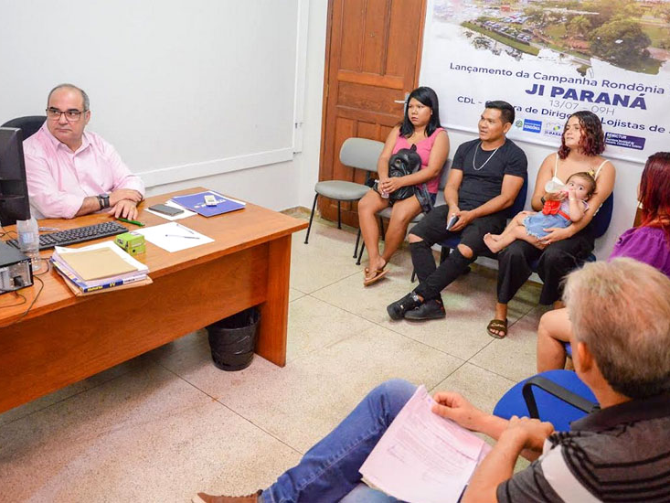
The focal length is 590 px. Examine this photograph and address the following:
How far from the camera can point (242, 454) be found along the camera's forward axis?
2191 mm

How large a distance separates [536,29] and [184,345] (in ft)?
9.00

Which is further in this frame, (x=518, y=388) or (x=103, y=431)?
(x=103, y=431)

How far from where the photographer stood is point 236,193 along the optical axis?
447cm

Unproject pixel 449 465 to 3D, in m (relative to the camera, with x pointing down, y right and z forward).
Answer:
(0.52, 0.28, 1.43)

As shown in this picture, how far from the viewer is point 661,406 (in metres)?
1.06

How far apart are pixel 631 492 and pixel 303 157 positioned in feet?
13.8

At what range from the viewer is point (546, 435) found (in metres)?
1.32

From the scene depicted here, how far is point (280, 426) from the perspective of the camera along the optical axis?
2.36 meters

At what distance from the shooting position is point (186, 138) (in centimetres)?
395

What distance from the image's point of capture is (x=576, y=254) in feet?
10.4

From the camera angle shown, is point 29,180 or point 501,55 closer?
point 29,180

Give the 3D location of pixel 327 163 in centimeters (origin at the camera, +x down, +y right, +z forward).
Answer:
(-72, -6, 480)

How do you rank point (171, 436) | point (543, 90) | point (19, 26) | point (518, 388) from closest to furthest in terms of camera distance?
point (518, 388), point (171, 436), point (19, 26), point (543, 90)

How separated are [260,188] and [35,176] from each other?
234 centimetres

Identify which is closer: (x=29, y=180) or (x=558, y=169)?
(x=29, y=180)

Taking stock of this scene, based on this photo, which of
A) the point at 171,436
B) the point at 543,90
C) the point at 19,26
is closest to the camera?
the point at 171,436

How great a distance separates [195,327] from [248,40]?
2.51 meters

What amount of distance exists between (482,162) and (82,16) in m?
2.46

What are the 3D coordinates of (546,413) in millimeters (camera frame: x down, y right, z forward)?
(495, 644, 1791)

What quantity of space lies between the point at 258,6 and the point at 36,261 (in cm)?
288

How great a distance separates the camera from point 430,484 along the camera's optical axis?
1.40 metres

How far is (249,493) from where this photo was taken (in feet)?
6.59
